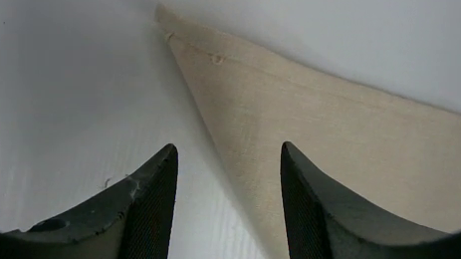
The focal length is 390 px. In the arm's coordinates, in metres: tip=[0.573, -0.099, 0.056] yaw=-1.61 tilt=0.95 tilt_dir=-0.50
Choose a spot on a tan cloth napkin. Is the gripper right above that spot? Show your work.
Tan cloth napkin: at (450, 171)
Where the gripper would land: (181, 135)
Offset right in the image ≈ 0.237 m
Offset up in the image ≈ -0.051 m
Image right, in the arm's axes = (cos(yaw), sin(yaw)) = (cos(-1.61), sin(-1.61)) = (-0.039, -0.999)
Image up, in the arm's axes = (-sin(yaw), cos(yaw)) = (0.999, -0.039)
Move = offset right · image right + offset up · image up = 0.237 · (-0.039, -0.999) + (-0.051) · (0.999, -0.039) = (-0.060, -0.235) m
Goal = tip + move = (0.573, -0.099) + (-0.060, -0.235) = (0.513, -0.334) m
Distance to move = √((-0.060)² + (-0.235)²) = 0.243 m
Lined up (within 0.02 m)? 0.243 ≥ 0.02, so no
